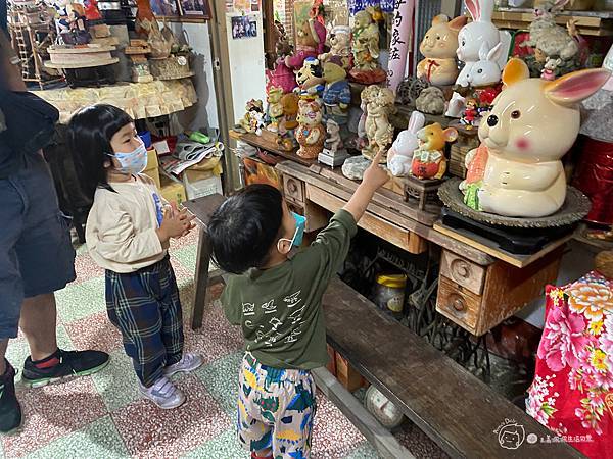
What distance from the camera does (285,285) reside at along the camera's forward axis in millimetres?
1124

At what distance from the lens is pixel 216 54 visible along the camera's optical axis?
3367 mm

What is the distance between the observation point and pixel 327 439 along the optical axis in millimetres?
1724

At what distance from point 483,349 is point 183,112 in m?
3.05

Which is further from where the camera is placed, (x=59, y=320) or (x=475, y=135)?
(x=59, y=320)

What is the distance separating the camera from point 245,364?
1.29m

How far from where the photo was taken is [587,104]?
133 cm

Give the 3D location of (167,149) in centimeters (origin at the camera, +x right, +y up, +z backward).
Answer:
(-102, 59, -354)

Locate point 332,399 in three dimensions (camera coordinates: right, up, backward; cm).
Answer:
(9, -60, -170)

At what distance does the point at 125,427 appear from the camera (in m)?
1.79

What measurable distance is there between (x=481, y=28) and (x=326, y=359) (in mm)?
1022

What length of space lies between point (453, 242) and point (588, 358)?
0.42 meters

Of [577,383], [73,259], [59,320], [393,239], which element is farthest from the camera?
[59,320]

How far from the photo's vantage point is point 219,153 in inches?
141

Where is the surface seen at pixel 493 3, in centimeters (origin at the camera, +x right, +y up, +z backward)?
(55, 66, -142)

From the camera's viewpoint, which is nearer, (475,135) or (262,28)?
(475,135)

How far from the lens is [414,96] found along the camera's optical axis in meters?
1.69

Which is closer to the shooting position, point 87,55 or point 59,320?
point 59,320

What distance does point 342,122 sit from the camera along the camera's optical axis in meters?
1.94

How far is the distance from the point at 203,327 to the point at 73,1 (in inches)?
81.1

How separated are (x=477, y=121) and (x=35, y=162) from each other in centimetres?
148

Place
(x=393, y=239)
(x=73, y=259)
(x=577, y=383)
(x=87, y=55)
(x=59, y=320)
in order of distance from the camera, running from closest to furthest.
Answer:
(x=577, y=383) → (x=393, y=239) → (x=73, y=259) → (x=59, y=320) → (x=87, y=55)

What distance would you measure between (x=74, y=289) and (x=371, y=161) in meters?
1.92
